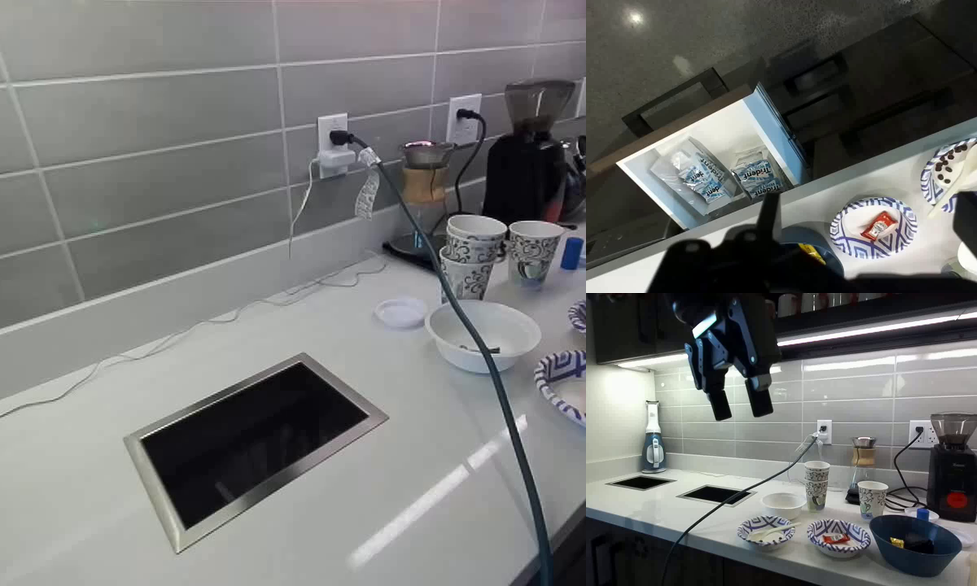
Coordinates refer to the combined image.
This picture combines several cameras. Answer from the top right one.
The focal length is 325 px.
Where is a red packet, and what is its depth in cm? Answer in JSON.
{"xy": [879, 226], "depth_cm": 58.9}
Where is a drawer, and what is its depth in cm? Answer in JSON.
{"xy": [771, 116], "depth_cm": 63.0}
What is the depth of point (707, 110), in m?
0.533
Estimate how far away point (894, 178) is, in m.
0.543
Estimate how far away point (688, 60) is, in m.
1.282
